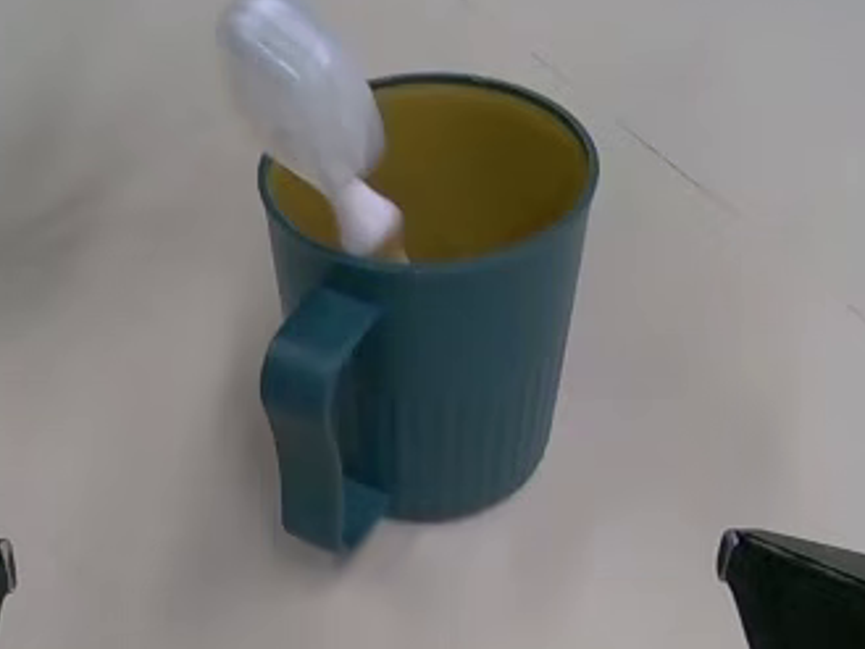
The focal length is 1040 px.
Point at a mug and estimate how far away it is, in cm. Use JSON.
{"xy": [408, 377], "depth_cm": 23.7}
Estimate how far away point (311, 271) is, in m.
0.230
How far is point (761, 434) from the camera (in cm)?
30.3
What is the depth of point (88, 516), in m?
0.295
